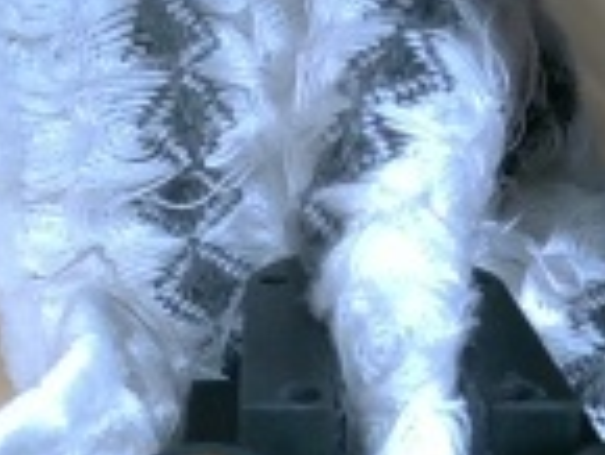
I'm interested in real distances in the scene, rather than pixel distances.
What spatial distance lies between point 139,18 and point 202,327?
0.033 meters

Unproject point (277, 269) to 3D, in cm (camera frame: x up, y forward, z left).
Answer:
(-0.4, 9.3, 0.3)

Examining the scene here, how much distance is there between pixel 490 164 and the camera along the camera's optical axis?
94 mm

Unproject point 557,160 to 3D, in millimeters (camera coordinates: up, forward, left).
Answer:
(8, 114, -32)

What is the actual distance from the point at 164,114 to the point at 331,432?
3.7cm

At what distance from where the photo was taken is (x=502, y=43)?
0.323 ft

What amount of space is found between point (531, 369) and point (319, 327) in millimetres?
20

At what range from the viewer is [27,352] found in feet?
0.287

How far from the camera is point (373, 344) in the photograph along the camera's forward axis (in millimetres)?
81

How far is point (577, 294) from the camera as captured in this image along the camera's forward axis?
3.78 inches

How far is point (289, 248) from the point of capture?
0.094m

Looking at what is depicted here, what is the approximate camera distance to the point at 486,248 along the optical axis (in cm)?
9.9

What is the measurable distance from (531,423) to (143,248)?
4.1cm

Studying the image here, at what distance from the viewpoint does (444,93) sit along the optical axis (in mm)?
91

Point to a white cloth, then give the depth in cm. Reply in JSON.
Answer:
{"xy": [285, 81], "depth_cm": 9.5}
